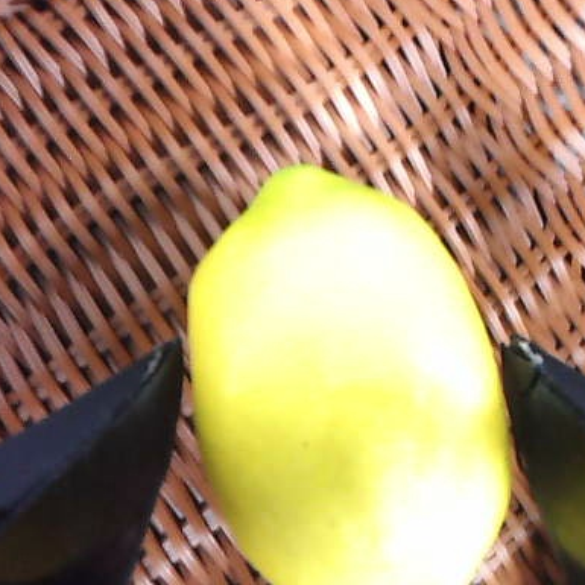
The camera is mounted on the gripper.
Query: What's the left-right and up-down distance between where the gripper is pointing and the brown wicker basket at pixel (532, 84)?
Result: Right: 0.041 m, then up: 0.047 m
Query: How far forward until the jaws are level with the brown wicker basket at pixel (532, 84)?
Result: About 0.038 m
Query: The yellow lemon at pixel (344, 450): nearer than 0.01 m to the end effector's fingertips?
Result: No
